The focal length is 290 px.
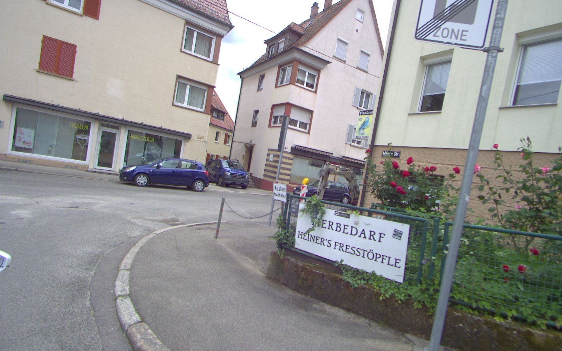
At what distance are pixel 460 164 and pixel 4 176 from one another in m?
14.5

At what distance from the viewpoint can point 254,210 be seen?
1155 cm

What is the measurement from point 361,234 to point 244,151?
885 inches

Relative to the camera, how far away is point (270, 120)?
21894 millimetres

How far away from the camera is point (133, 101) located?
15181mm

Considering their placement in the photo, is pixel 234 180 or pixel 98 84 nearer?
pixel 98 84

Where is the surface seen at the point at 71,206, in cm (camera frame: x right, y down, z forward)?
(-550, 58, 754)

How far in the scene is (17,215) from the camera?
240 inches

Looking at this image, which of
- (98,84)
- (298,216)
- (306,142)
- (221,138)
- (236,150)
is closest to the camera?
(298,216)

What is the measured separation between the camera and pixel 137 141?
15860 millimetres

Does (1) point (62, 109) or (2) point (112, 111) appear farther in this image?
(2) point (112, 111)

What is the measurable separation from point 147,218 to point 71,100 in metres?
10.0

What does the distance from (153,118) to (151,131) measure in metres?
0.74

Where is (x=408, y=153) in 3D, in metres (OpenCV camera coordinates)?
(3.34, -0.77, 7.66)

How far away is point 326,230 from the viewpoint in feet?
11.9

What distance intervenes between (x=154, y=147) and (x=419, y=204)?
49.4 feet

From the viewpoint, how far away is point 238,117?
27478 mm

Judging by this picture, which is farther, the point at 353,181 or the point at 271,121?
the point at 271,121

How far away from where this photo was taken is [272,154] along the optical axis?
20996 mm

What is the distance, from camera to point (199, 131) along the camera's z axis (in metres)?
17.2

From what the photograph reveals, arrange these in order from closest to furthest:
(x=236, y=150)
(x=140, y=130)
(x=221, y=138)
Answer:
(x=140, y=130) → (x=236, y=150) → (x=221, y=138)

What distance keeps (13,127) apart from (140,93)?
18.4 ft

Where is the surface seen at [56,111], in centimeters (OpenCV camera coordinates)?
(-1055, -323, 1347)
